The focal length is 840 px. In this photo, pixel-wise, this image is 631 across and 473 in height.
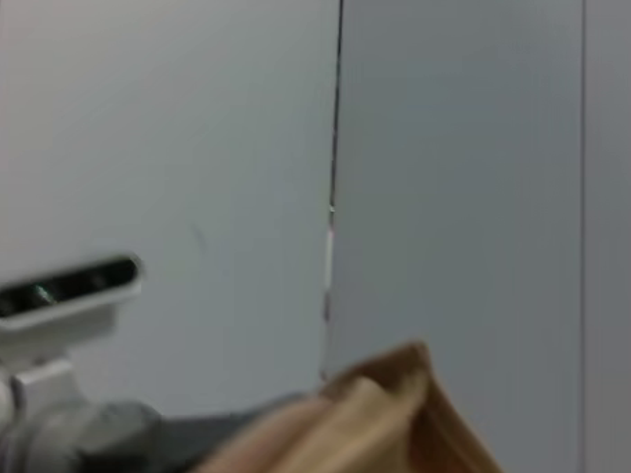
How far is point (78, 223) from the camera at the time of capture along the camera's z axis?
34.41 inches

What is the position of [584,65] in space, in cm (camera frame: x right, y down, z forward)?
(21.9, -13.9, 67.8)

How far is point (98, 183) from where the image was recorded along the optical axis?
88.8 cm

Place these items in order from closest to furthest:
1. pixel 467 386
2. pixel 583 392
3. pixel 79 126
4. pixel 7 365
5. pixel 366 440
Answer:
1. pixel 366 440
2. pixel 7 365
3. pixel 583 392
4. pixel 467 386
5. pixel 79 126

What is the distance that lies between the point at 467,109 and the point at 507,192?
0.105 m

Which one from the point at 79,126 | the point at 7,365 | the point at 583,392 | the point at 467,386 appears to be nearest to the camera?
the point at 7,365

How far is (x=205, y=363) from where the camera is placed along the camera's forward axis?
921 mm

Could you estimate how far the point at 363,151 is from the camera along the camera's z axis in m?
0.953

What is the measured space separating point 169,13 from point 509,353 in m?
0.531

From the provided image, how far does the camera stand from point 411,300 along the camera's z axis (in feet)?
2.771

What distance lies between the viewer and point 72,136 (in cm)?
87.9

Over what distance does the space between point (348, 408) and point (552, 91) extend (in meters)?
0.531

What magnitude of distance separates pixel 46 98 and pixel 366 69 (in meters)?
0.353

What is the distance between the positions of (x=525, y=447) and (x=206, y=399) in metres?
0.368

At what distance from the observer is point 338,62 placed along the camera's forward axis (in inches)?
40.40

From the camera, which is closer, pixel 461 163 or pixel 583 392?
pixel 583 392

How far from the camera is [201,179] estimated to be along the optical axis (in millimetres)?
938

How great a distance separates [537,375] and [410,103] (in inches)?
13.09

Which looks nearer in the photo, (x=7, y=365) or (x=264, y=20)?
(x=7, y=365)

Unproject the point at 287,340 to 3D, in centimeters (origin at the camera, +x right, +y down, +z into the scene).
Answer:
(-3.3, 12.0, 96.6)

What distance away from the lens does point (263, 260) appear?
96.2 cm

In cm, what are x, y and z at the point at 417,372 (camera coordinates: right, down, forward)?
(3.0, 4.1, 25.0)

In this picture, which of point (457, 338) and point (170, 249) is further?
point (170, 249)
